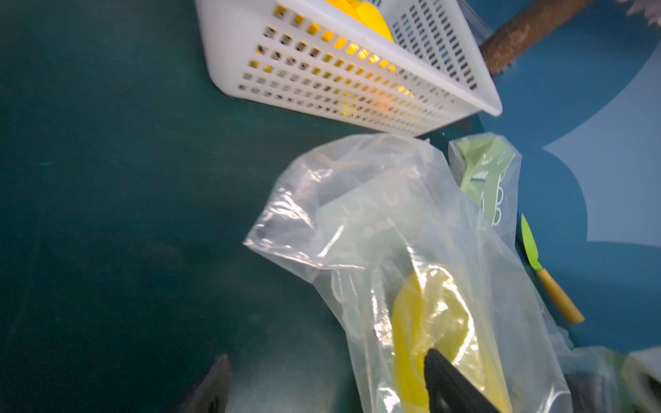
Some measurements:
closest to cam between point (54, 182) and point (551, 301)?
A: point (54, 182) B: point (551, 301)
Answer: A
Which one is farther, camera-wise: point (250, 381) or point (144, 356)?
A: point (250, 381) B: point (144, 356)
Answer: A
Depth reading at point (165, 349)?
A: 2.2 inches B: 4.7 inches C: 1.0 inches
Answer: B
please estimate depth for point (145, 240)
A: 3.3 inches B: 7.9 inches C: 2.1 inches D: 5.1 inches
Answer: D
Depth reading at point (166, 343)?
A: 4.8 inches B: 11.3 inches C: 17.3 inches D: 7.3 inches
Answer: A
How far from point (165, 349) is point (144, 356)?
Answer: 0.3 inches
